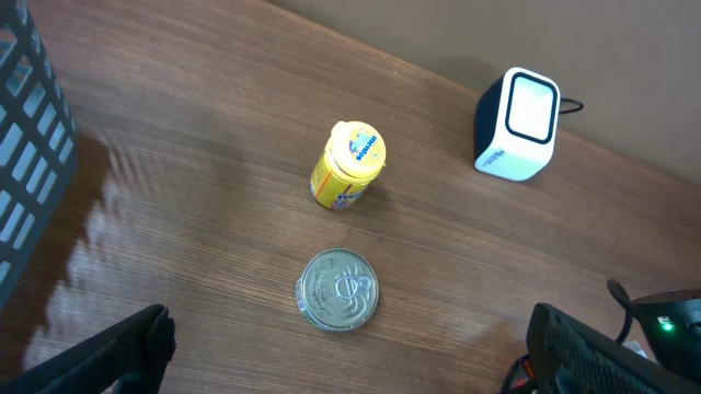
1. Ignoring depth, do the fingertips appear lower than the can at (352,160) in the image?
yes
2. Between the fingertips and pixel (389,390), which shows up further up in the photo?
the fingertips
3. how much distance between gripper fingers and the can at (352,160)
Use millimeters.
226
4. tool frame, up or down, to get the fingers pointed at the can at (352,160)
down
